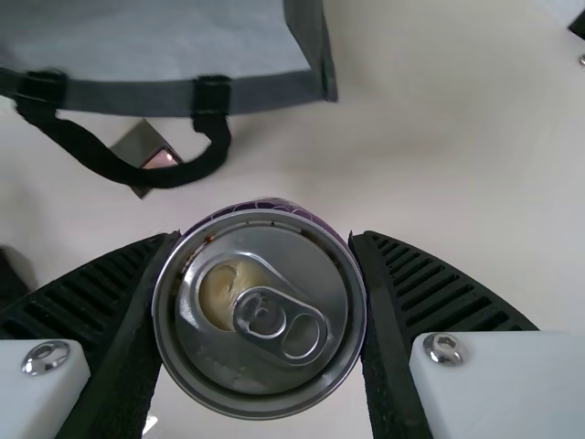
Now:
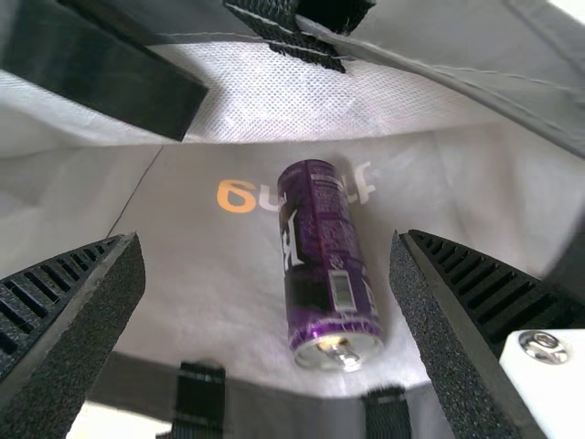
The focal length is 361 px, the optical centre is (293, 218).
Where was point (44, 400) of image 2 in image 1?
on the gripper
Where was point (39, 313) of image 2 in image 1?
on the gripper
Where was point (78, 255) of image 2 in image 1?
on the gripper
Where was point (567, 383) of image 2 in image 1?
on the gripper
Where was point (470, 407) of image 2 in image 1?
on the gripper
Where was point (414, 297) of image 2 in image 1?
on the gripper
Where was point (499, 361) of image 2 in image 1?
on the gripper
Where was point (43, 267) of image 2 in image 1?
on the gripper
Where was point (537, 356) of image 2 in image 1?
on the gripper
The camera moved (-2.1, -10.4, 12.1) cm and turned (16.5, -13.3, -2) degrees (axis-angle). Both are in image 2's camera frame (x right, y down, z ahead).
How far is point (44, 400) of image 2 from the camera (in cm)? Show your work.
Match in image 1: it moves with the camera, so can't triangulate
Estimated depth ~ 6.5 cm
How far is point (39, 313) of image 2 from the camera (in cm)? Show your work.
Match in image 1: it moves with the camera, so can't triangulate
Estimated depth ~ 7.9 cm
